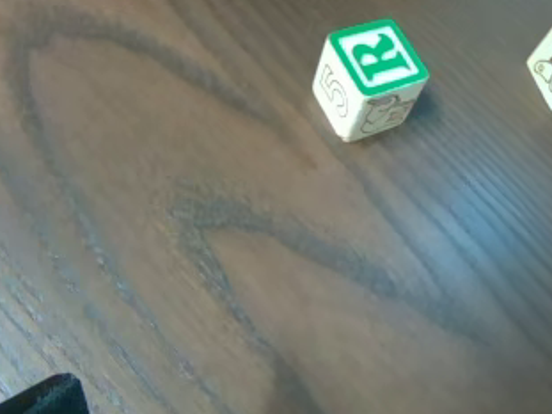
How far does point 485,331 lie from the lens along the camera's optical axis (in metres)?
0.195

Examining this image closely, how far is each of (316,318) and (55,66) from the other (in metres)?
0.130

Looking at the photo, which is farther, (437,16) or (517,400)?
(437,16)

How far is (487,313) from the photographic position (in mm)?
198

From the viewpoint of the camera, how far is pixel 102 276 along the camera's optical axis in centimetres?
18.9

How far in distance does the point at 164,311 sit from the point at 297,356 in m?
0.044

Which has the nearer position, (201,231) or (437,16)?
(201,231)

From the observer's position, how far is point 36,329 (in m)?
0.180

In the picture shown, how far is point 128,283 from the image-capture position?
0.189 m

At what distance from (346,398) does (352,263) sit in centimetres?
4.6

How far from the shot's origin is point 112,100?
0.712 ft

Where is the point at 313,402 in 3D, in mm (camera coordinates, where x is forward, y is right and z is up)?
(178, 12, -61)

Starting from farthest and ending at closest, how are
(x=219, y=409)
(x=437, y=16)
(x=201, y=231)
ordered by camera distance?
(x=437, y=16) > (x=201, y=231) > (x=219, y=409)

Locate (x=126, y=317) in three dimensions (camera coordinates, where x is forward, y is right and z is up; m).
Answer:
(0.184, -0.045, -0.034)

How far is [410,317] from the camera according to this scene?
194 mm

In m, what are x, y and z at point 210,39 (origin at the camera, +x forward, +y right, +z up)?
(0.234, -0.025, 0.066)

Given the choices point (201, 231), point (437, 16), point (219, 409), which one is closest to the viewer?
point (219, 409)

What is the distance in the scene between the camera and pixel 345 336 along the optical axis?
0.188m

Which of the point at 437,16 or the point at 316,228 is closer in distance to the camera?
the point at 316,228

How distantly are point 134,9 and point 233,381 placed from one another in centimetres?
14.9

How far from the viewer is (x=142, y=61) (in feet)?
0.741

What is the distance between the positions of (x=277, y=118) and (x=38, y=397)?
15.0 centimetres

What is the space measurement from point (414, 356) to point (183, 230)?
0.288ft
